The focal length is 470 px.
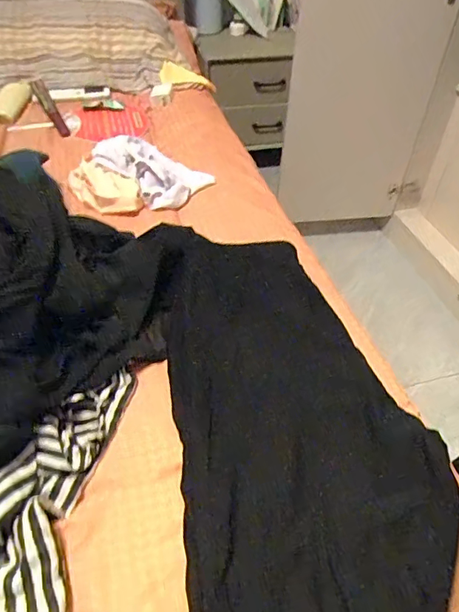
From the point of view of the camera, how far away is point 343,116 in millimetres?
1253

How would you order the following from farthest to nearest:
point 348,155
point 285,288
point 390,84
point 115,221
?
1. point 348,155
2. point 390,84
3. point 115,221
4. point 285,288

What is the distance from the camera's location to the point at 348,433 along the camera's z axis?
54.7 centimetres

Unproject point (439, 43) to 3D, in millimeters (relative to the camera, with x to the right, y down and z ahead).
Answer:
(547, -685, 1230)

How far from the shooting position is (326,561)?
1.471ft

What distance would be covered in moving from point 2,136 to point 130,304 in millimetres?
858

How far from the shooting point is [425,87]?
1.309m

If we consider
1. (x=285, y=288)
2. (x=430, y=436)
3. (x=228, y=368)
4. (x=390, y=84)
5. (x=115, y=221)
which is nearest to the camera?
(x=430, y=436)

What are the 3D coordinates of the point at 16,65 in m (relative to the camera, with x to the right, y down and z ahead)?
(-0.629, -0.709, 1.389)

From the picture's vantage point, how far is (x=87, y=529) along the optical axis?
1.538 ft

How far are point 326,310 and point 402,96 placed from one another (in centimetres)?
92.1

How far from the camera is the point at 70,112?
1245 millimetres

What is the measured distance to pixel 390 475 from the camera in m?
0.498

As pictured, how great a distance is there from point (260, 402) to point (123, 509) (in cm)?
20.0

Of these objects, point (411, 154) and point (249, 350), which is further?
point (411, 154)

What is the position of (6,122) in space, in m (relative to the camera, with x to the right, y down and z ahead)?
(-0.584, -0.481, 1.239)

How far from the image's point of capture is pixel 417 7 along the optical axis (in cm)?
112.4

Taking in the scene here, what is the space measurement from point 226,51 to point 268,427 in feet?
5.632

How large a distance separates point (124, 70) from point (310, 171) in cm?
61.7

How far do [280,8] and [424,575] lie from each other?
1874 millimetres

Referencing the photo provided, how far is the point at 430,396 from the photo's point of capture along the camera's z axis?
121.7 centimetres

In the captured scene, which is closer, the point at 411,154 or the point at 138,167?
the point at 138,167

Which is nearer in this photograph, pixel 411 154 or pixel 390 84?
pixel 390 84
